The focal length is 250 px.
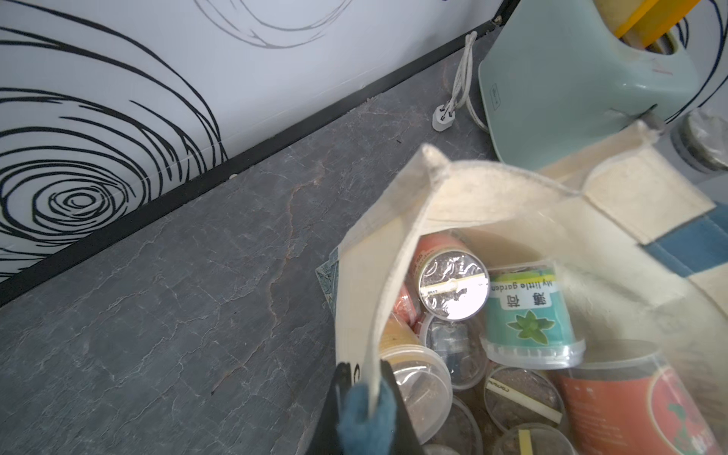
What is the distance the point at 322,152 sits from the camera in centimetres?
34.3

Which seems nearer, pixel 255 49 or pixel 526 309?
pixel 526 309

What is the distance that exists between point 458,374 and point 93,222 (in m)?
0.40

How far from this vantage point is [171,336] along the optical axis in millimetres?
247

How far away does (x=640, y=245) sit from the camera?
0.496 feet

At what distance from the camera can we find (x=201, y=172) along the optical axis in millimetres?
326

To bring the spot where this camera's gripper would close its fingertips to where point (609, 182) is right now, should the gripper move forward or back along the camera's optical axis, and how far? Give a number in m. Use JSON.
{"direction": "forward", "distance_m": 0.035}

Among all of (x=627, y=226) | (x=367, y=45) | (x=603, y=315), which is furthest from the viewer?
(x=367, y=45)

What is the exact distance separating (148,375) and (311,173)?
25.3 centimetres

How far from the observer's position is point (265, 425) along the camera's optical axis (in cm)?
23.8

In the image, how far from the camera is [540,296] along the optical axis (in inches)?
7.21

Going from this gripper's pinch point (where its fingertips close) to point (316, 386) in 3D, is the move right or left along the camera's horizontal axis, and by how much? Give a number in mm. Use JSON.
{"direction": "left", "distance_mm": 45}

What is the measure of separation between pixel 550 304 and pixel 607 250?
0.05 m

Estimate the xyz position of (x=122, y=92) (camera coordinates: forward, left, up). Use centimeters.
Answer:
(21.8, 20.5, 11.1)

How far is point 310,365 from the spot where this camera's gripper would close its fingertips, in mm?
190

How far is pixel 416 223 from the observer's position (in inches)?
3.10

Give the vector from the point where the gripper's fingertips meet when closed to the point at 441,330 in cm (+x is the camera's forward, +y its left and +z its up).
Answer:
(12.0, -6.7, -2.8)

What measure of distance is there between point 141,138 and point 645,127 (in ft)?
1.23

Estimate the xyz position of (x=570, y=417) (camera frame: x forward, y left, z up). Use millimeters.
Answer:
(183, -151, -126)

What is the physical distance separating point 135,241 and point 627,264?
425mm

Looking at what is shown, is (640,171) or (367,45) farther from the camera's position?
(367,45)

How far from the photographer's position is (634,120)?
25.9 cm

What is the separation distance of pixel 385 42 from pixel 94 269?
443 mm

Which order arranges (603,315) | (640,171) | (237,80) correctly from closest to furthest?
(640,171) → (603,315) → (237,80)

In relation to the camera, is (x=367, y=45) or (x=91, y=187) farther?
(x=367, y=45)

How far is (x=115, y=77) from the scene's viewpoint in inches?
8.19

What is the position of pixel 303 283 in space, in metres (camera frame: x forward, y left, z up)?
(0.285, 0.065, -0.056)
